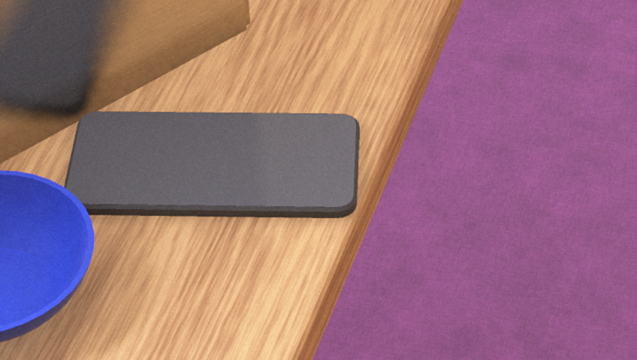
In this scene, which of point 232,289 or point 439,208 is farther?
point 439,208

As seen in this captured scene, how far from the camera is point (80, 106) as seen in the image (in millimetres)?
928

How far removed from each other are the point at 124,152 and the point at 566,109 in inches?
49.36

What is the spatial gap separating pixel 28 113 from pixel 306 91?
15.9cm

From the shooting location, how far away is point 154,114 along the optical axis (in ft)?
3.030

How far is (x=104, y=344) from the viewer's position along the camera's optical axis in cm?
81.6

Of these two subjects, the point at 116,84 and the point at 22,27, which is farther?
the point at 116,84

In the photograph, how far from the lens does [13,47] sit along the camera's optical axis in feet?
2.852

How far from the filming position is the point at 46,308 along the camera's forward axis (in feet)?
2.584

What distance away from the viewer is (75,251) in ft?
2.742

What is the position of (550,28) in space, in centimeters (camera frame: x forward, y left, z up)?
(219.4, -31.1, 20.3)

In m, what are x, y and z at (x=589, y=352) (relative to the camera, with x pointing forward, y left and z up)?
(1.802, -0.298, -0.190)

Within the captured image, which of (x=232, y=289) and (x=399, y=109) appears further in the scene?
(x=399, y=109)

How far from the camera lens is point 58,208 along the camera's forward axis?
2.783 ft

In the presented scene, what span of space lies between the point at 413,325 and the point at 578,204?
0.905 ft

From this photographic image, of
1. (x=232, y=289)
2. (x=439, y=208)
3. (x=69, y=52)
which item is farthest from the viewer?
(x=439, y=208)

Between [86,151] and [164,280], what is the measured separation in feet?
0.333

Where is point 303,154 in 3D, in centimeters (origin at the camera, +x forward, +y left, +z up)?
(89.7, 0.8, 1.4)

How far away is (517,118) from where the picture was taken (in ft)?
6.797

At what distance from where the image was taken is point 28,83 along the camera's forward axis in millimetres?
891

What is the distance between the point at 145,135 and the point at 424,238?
104.5cm

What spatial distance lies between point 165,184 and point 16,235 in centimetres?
8.4

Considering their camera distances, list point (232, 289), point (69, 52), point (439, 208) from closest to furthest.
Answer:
point (232, 289) < point (69, 52) < point (439, 208)
